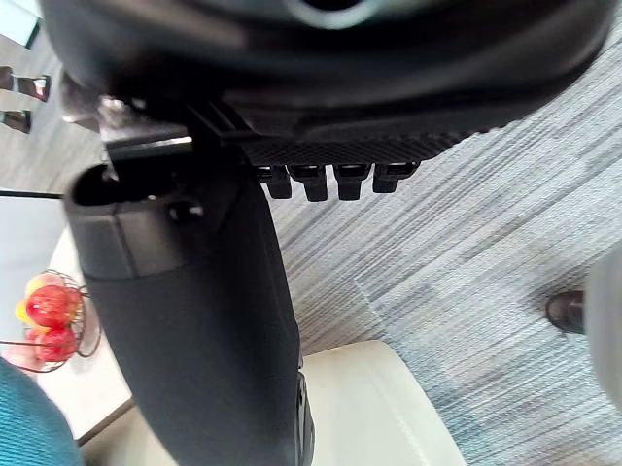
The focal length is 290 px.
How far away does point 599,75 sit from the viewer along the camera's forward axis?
486 mm

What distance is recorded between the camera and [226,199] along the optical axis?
54mm

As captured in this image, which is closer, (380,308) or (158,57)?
(158,57)

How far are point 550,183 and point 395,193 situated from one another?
263mm

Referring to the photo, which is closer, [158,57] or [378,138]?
[158,57]

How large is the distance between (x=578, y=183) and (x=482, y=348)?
0.31 metres

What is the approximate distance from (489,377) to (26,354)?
915mm

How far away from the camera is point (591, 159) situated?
1.552ft

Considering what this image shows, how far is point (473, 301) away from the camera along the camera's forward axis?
0.52 m

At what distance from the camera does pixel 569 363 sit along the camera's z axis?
0.45 m

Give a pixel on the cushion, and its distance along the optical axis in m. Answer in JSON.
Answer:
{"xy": [24, 417], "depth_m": 0.147}

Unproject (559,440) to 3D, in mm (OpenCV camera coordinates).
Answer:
(369, 311, 438)

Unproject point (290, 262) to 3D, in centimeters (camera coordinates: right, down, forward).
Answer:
(-6.7, 6.3, 71.6)

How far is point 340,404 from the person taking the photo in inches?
12.23

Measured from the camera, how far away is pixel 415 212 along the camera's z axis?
59.9 centimetres

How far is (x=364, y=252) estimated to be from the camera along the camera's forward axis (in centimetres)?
63.4

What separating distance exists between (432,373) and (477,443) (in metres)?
0.12

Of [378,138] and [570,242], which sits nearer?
[378,138]
